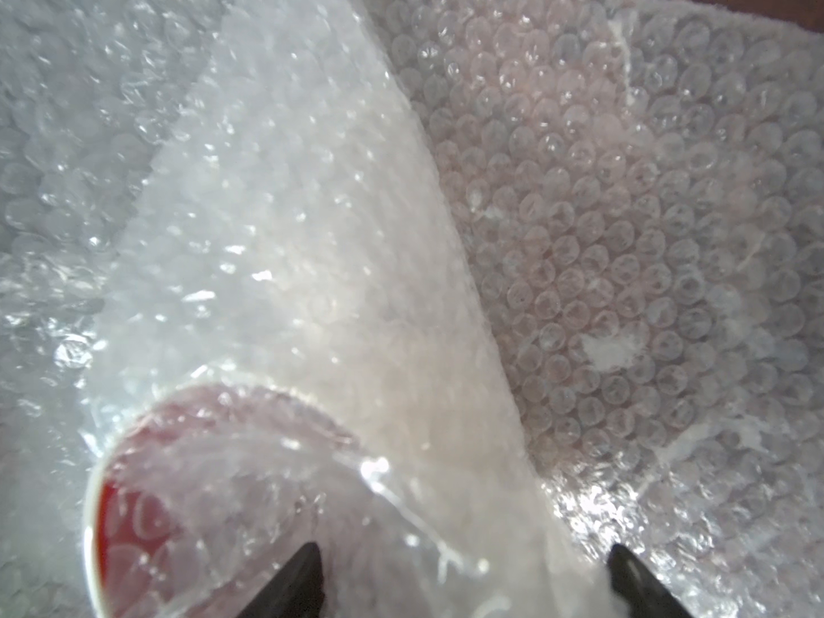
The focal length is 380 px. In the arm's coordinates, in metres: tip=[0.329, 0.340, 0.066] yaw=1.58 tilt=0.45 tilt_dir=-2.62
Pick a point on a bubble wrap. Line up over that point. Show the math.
Bubble wrap: pixel (731, 194)
Spot straight below the gripper: (495, 471)
Error right in the picture ~ 0.076 m
Error up in the picture ~ 0.093 m
Picture right, in the arm's axes = (cos(yaw), sin(yaw)) = (cos(1.58), sin(1.58)) = (-0.009, 1.000)
Picture up, in the arm's axes = (-sin(yaw), cos(yaw)) = (-1.000, -0.009)
Move = error right * picture right + error up * picture up = 0.076 * (-0.009, 1.000) + 0.093 * (-1.000, -0.009) = (-0.094, 0.075) m
Target = tip + move = (0.329, 0.340) + (-0.094, 0.075) = (0.235, 0.415) m
Length of the move = sqrt((-0.094)**2 + 0.075**2) = 0.120 m
Lined up already (within 0.02 m)? 0.120 >= 0.02, so no
